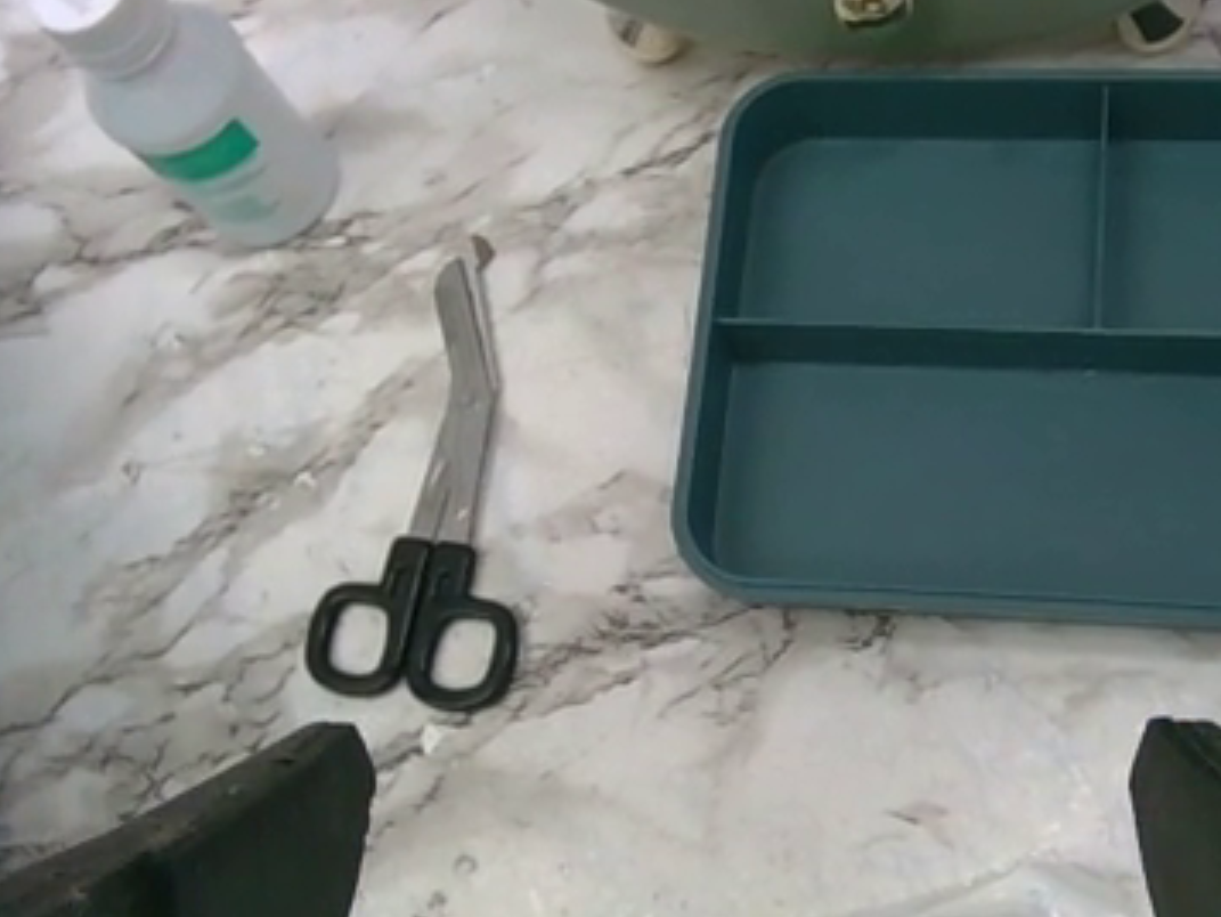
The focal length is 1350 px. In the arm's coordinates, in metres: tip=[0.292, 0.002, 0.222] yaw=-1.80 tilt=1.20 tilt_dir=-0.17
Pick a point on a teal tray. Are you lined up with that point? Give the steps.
Teal tray: at (1157, 350)
Where the gripper would land, going straight down: (898, 898)
Gap right in the image ≈ 0.075 m
Gap up in the image ≈ 0.141 m
Image right, in the arm's axes = (cos(yaw), sin(yaw)) = (cos(-1.80), sin(-1.80)) = (-0.227, -0.974)
Image up, in the arm's axes = (-sin(yaw), cos(yaw)) = (0.974, -0.227)
Move = gap right × image right + gap up × image up = 0.075 × (-0.227, -0.974) + 0.141 × (0.974, -0.227) = (0.120, -0.105) m
New position = tip + move = (0.292, 0.002) + (0.120, -0.105) = (0.412, -0.103) m
Length of the move = √(0.120² + (-0.105)²) = 0.159 m
Lined up (within 0.02 m)? 0.159 ≥ 0.02, so no
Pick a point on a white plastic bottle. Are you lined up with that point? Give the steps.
White plastic bottle: at (182, 97)
Where the gripper would land, going straight down: (898, 898)
Gap right in the image ≈ -0.183 m
Gap up in the image ≈ 0.209 m
Image right, in the arm's axes = (cos(yaw), sin(yaw)) = (cos(-1.80), sin(-1.80)) = (-0.227, -0.974)
Image up, in the arm's axes = (-sin(yaw), cos(yaw)) = (0.974, -0.227)
Move = gap right × image right + gap up × image up = -0.183 × (-0.227, -0.974) + 0.209 × (0.974, -0.227) = (0.245, 0.131) m
New position = tip + move = (0.292, 0.002) + (0.245, 0.131) = (0.537, 0.133) m
Length of the move = √(0.245² + 0.131²) = 0.278 m
Lined up (within 0.02 m)? 0.278 ≥ 0.02, so no
